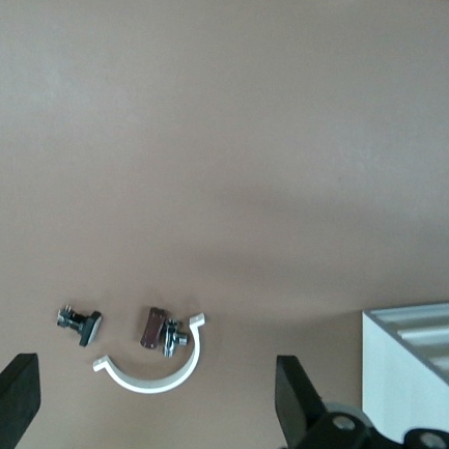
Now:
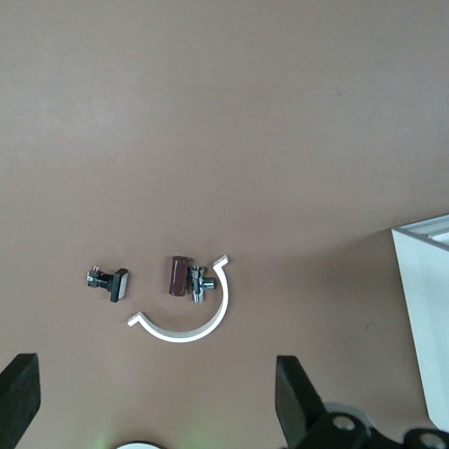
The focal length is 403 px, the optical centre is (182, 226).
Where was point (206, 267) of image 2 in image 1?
[182, 321]
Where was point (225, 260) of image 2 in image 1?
[202, 321]
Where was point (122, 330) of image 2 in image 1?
[86, 372]
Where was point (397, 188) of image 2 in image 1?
[375, 275]
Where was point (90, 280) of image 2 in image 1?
[61, 320]
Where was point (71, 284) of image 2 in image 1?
[39, 319]
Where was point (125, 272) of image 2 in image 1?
[99, 315]
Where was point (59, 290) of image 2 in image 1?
[25, 324]
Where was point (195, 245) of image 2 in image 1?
[174, 299]
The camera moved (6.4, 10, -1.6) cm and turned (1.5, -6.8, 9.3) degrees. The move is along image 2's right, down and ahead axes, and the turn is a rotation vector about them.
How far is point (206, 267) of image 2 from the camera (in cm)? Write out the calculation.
In image 1: (182, 321)
Lens distortion: small
With the camera's turn undone = (182, 321) rotated by (-1.5, 6.8, -9.3) degrees = (247, 328)
Disparity in y = 328 - 267 = 61 px
Pixels from centre = 328 - 226 = 102 px
Depth = (focal length * move down - pixels from centre * move ahead) / disparity = (403 * 10 - 102 * (-1.6)) / 61 = (4030 - (-163.2)) / 61 = 4193.2 / 61 = 68.7 cm
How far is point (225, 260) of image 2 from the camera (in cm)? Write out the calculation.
In image 1: (202, 321)
Lens distortion: small
With the camera's turn undone = (202, 321) rotated by (-1.5, 6.8, -9.3) degrees = (267, 325)
Disparity in y = 325 - 260 = 65 px
Pixels from centre = 325 - 226 = 99 px
Depth = (focal length * move down - pixels from centre * move ahead) / disparity = (403 * 10 - 99 * (-1.6)) / 65 = (4030 - (-158.4)) / 65 = 4188.4 / 65 = 64.4 cm
